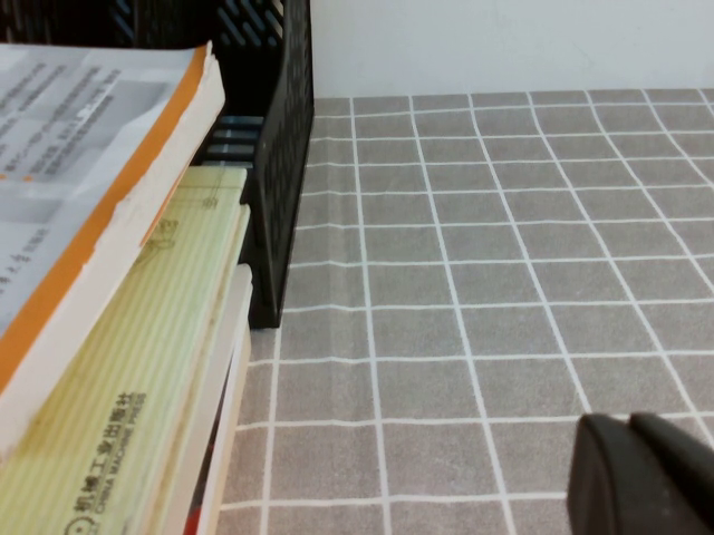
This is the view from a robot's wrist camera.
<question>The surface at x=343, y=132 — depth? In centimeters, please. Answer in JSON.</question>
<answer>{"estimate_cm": 53.7}</answer>
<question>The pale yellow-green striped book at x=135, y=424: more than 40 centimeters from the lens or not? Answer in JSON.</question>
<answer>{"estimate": false}</answer>
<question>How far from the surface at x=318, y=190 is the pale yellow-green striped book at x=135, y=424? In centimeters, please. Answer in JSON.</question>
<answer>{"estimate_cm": 31.0}</answer>
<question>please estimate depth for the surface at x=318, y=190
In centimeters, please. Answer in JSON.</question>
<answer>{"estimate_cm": 47.1}</answer>
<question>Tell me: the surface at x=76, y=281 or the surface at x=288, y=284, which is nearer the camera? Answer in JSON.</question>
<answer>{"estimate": "surface at x=76, y=281"}</answer>
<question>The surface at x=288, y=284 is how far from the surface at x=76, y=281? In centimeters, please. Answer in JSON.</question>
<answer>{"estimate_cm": 21.7}</answer>
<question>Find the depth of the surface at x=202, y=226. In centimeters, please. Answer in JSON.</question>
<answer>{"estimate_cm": 24.9}</answer>
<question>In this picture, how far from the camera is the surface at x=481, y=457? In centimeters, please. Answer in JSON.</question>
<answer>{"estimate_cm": 30.3}</answer>
